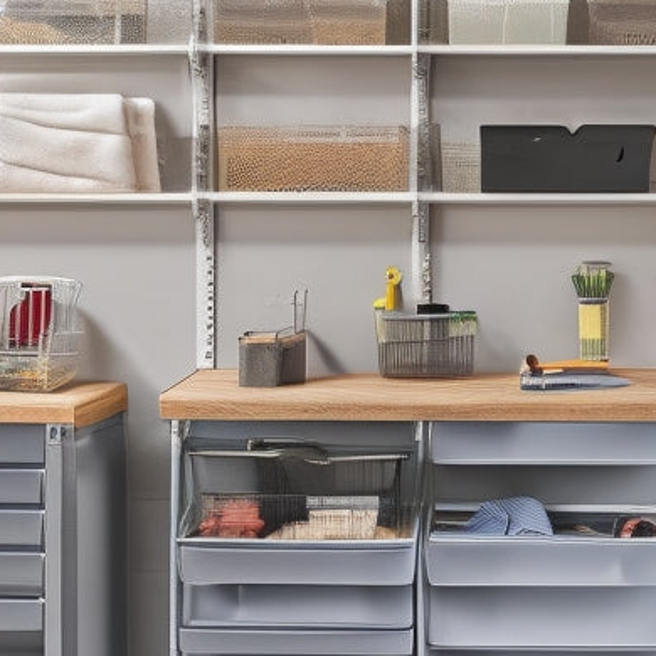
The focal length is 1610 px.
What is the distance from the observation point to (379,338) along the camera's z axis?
13.0 feet

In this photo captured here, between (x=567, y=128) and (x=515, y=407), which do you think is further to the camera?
(x=567, y=128)

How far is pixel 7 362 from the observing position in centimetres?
380

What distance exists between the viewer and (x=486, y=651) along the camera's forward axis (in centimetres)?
357

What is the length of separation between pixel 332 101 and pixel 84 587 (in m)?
1.42

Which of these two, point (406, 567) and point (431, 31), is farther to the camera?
point (431, 31)

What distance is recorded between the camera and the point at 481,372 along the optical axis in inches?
165

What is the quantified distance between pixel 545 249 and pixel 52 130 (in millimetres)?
1306

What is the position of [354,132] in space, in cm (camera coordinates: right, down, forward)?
(6, -49, 406)

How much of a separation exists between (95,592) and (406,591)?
2.57ft

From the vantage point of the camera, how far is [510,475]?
13.3ft

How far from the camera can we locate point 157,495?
4274mm

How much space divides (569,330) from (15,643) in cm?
164

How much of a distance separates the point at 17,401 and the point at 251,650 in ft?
2.49

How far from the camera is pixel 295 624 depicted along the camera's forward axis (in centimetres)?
354

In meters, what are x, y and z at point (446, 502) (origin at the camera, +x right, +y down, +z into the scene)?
(0.29, 0.43, 4.01)

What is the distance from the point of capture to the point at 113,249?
13.9ft

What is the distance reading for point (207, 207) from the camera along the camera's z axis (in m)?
4.20

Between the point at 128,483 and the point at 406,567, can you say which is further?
the point at 128,483

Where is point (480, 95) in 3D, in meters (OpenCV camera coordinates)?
(0.39, -0.60, 4.22)

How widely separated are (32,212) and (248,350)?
0.86 m
